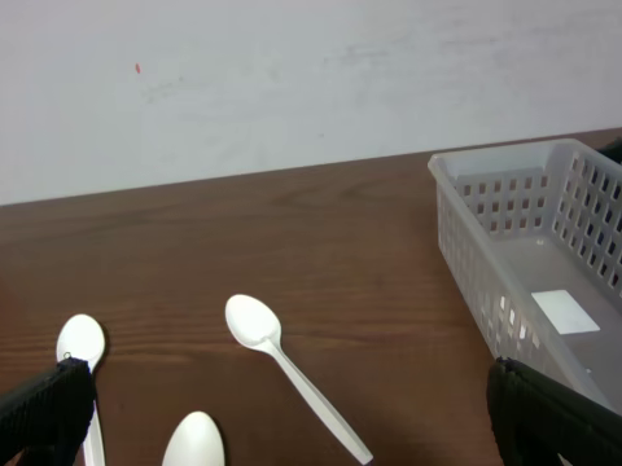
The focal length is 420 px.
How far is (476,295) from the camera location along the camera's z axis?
31.3 centimetres

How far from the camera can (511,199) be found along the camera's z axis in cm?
38.8

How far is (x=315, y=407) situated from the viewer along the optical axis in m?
0.274

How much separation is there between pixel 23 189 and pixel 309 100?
1.443 feet

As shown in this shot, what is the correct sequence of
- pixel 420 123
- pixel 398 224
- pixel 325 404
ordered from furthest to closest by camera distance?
pixel 420 123, pixel 398 224, pixel 325 404

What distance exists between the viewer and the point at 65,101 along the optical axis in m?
0.529

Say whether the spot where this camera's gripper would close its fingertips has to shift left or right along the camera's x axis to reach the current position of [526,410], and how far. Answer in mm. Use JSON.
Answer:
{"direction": "right", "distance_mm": 48}

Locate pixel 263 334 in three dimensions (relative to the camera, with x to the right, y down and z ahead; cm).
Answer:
(-3.7, 7.8, 32.2)

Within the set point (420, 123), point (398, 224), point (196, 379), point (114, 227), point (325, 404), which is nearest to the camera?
point (325, 404)

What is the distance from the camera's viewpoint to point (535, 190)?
382 mm

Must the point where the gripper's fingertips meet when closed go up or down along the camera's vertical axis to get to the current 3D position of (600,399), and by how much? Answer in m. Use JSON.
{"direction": "down", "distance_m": 0.030}

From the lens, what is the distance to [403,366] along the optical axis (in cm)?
29.5

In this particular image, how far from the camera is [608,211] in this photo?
0.322 metres

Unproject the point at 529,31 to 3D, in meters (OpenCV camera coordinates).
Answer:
(0.260, -0.240, 0.514)

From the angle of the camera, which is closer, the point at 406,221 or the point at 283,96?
the point at 406,221

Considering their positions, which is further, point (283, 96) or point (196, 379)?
point (283, 96)

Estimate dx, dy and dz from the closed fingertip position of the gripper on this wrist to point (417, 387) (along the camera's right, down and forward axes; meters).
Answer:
(0.077, 0.068, 0.185)

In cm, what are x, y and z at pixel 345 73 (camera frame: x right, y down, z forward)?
(4.2, -20.0, 52.8)

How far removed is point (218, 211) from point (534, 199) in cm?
33.9

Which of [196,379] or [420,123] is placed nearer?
[196,379]

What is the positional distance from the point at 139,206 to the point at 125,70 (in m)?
0.173

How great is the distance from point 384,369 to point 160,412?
156mm

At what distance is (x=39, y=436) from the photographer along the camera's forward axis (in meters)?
0.074

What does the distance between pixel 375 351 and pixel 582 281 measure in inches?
7.23

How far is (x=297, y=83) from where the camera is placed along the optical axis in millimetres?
532

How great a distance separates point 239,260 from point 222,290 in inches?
1.79

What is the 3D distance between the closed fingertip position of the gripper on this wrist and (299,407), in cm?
19.7
